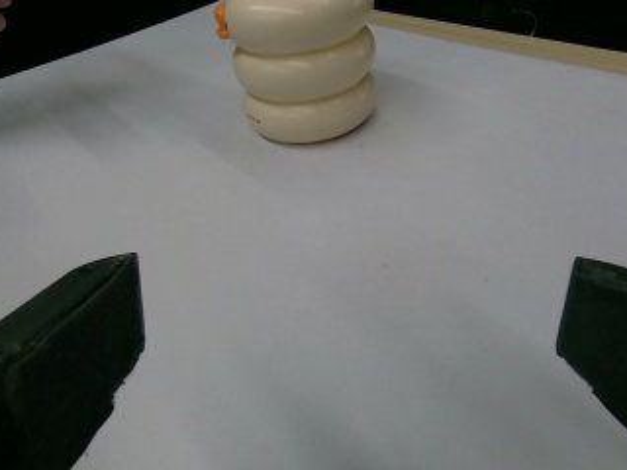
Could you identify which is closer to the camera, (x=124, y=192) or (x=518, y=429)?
(x=518, y=429)

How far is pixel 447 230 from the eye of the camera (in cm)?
23.3

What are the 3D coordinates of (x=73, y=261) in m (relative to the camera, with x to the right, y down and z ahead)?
(-0.146, 0.016, 0.255)

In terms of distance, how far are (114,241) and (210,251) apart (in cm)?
6.7

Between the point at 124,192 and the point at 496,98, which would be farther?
the point at 496,98

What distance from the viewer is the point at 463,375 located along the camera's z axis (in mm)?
173

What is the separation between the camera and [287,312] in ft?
0.680

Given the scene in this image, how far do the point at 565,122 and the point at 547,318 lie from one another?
17.3 centimetres

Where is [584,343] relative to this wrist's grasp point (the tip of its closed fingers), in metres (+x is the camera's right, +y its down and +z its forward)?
(0.044, 0.014, -0.032)

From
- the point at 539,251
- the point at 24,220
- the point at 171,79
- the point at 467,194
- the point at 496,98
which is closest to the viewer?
the point at 539,251

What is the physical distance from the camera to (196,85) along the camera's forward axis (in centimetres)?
42.5

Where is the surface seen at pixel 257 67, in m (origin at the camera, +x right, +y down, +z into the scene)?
(-0.037, -0.111, 0.280)

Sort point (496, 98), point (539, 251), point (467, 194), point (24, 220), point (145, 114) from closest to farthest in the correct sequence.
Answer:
1. point (539, 251)
2. point (467, 194)
3. point (24, 220)
4. point (496, 98)
5. point (145, 114)

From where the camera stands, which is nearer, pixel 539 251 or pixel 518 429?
pixel 518 429

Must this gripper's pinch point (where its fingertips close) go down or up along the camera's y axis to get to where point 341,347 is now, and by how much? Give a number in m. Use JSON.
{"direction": "down", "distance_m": 0.043}

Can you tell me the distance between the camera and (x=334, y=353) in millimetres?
187

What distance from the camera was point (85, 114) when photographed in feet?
1.345

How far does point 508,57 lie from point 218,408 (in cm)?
37.4

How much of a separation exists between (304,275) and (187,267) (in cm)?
6.8

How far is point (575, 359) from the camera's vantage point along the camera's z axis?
0.083 meters

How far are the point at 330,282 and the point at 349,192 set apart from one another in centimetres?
7.4

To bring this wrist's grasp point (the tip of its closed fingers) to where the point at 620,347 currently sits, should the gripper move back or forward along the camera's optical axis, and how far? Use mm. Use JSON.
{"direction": "back", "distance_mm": 39}

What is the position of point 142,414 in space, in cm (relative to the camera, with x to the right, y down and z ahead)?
(-7.2, 7.6, 17.8)

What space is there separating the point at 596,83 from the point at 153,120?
36.6 cm

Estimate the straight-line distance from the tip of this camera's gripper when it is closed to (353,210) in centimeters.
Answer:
14.5

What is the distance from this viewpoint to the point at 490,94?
0.336 metres

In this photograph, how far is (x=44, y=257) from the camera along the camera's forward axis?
261mm
